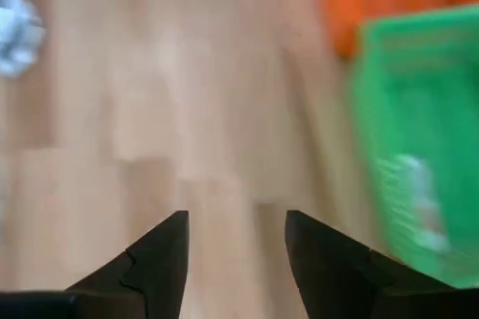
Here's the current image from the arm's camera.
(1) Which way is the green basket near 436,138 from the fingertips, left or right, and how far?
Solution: Right 15.1 cm
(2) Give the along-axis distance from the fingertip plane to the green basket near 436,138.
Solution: 12.1 cm
